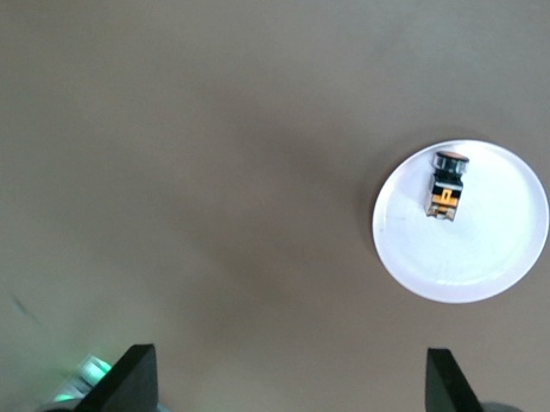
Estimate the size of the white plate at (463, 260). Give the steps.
Real size ~ 18.7 cm
Edge pixels: (373, 221), (548, 221)
Size in the image = 548 - 373 = 175 px
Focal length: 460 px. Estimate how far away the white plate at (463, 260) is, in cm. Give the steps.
Distance from the camera = focal length * real size / size in the image = 460 * 18.7 / 175 = 49.2 cm
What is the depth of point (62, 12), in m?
0.496
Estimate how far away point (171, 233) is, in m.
0.559
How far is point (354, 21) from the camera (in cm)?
46.9
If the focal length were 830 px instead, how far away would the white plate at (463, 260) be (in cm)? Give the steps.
Distance from the camera = focal length * real size / size in the image = 830 * 18.7 / 175 = 88.7 cm
